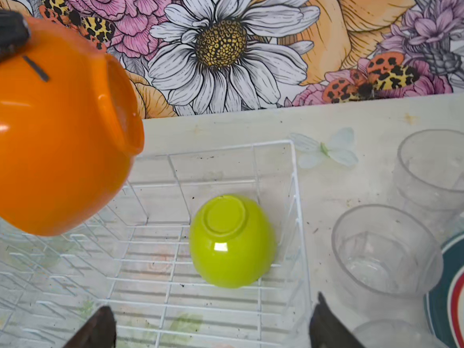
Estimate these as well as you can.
**Question:** Say right or left: where is the lime-green bowl near (233, 245) relative to the gripper jaws in the photo?
**Answer:** right

**Question:** the spot where the dish rack near (206, 338) is: what camera-relative move (left/right, up/down, forward/back) gets the lime-green bowl near (233, 245) there? In centimeters, please.
**Answer:** left 2.8, down 10.4 and forward 1.8

